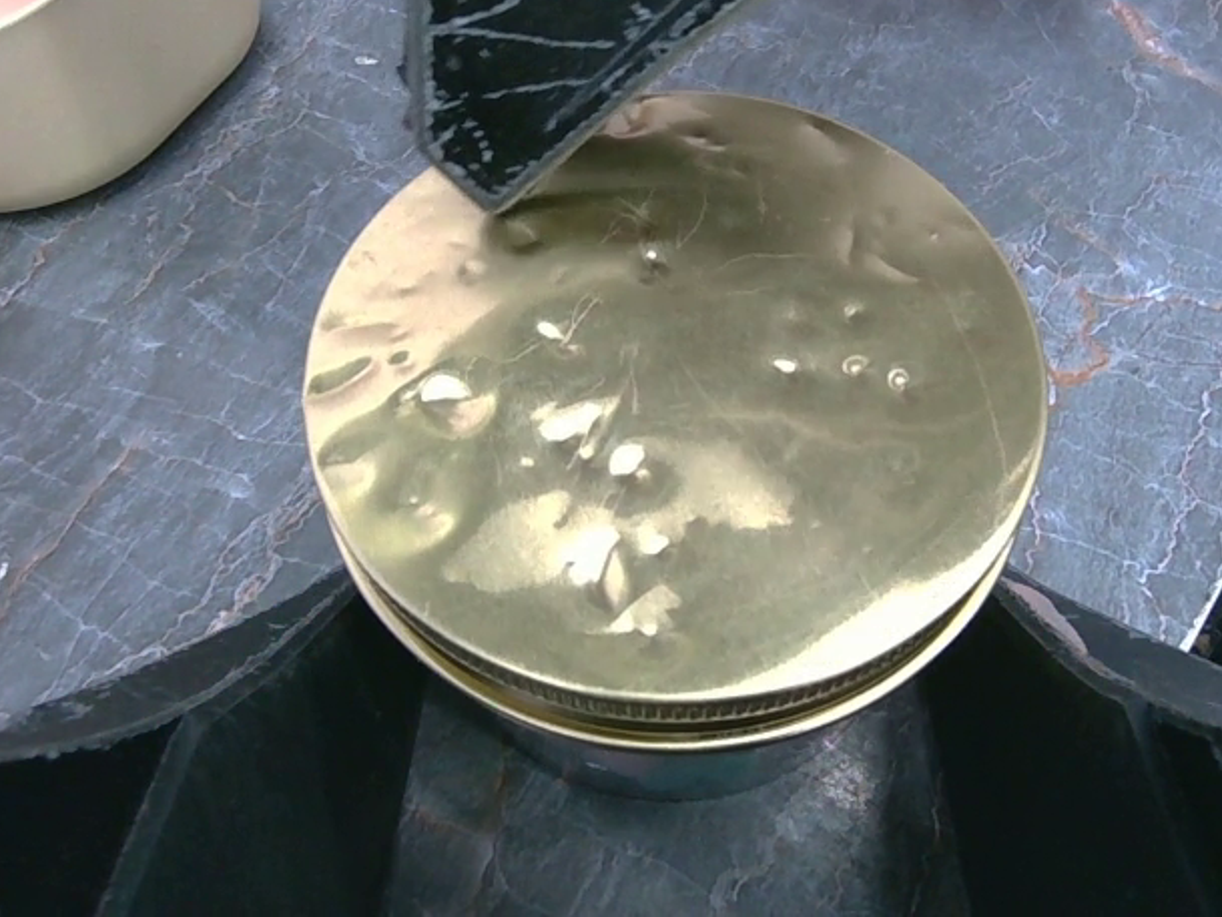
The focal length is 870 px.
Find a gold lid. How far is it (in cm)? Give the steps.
Location: (677, 386)
Edge pixels: (339, 531), (1025, 298)
Span in pixels = √((1025 - 339)² + (531 - 298)²) = 724 px
Actual span ≈ 7.7 cm
Distance from the camera = focal length · actual span / span in pixels = 870 · 7.7 / 724 = 9.3 cm
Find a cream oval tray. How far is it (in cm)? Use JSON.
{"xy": [9, 89], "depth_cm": 16.4}
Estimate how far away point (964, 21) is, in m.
0.23
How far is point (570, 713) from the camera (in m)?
0.08
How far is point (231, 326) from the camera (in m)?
0.18
